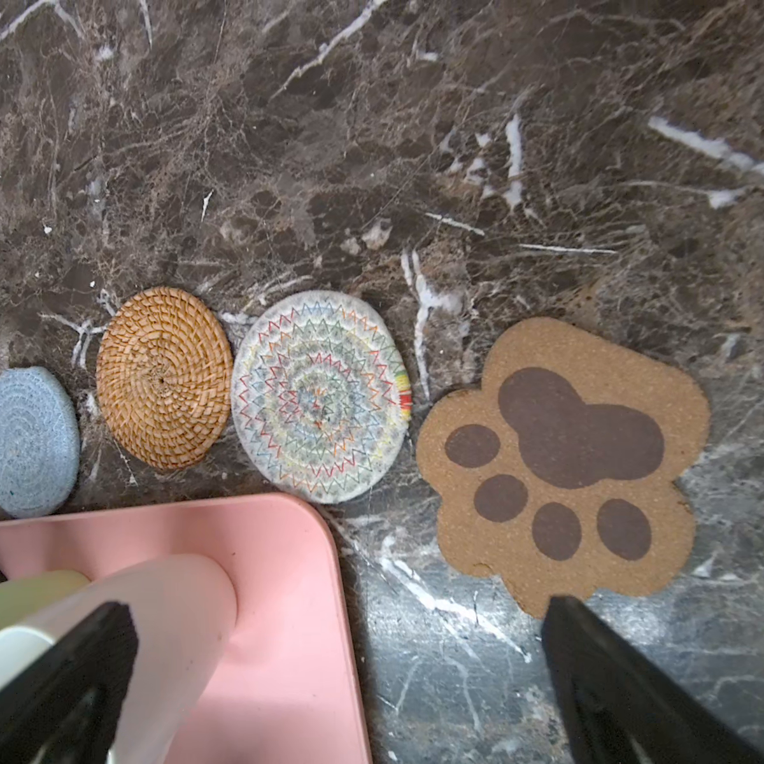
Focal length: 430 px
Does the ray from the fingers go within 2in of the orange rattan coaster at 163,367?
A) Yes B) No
B) No
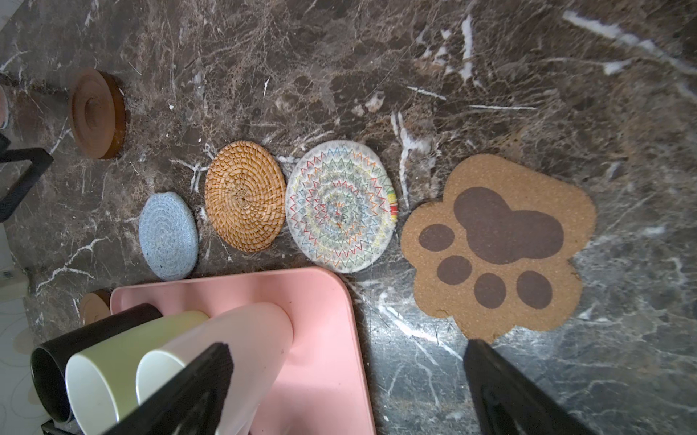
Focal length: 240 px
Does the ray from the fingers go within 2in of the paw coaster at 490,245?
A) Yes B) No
B) No
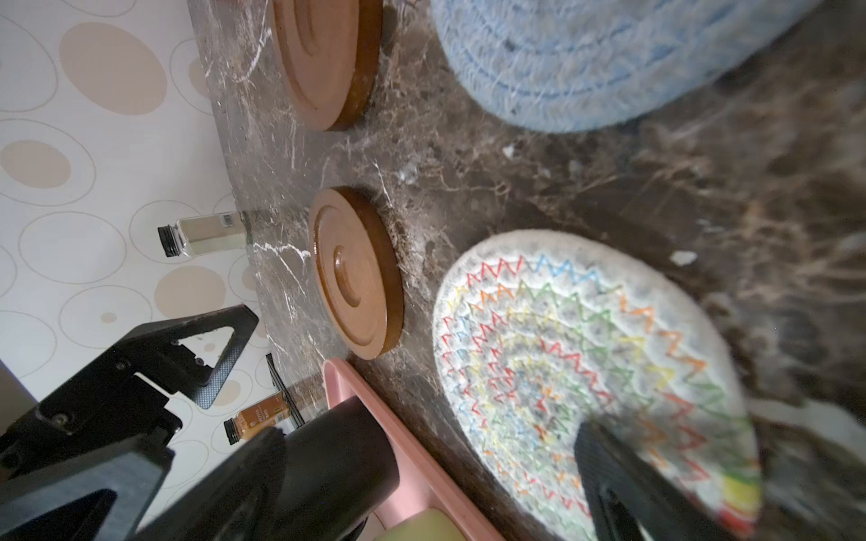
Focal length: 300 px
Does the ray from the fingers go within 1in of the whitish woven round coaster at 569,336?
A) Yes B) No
B) No
